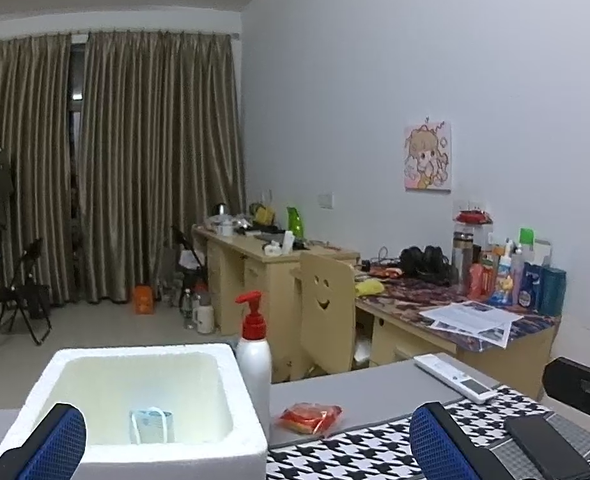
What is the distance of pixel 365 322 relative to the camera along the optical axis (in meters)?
1.311

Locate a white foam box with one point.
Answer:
[142,460]

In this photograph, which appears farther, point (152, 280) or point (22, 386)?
point (152, 280)

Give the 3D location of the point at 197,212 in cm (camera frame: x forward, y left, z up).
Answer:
(385.3, 96.2, 28.1)

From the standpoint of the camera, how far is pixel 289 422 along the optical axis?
19.19 inches

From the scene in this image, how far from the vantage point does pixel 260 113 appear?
3532mm

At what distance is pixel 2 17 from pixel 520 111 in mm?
4434

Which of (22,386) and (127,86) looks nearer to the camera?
(22,386)

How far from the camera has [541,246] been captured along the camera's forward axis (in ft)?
3.845

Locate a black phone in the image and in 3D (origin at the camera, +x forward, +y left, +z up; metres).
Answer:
(548, 450), at (0.393, -0.354, -0.262)

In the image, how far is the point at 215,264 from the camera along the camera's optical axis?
114.40 inches

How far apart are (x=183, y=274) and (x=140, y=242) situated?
741mm

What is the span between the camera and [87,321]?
115.48 inches

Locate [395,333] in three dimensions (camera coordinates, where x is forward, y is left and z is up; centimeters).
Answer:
(107.3, -29.1, -25.6)

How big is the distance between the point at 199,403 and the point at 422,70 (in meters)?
1.762

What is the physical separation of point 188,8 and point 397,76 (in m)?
2.934

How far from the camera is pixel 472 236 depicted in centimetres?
129.9

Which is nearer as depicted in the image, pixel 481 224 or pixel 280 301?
pixel 481 224

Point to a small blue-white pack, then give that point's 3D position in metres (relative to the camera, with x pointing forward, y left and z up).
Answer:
(151, 425), at (0.308, 0.126, -0.165)

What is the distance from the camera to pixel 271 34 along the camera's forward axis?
125.82 inches
